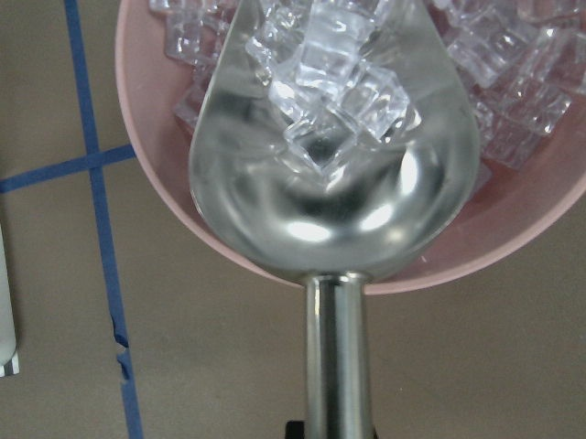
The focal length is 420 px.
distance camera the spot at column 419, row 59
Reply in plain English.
It's 0.17 m away.
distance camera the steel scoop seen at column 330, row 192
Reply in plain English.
It's 0.14 m away.
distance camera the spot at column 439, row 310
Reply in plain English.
It's 0.24 m away.
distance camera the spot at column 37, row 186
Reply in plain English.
It's 0.30 m away.
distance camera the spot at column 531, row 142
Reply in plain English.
It's 0.18 m away.
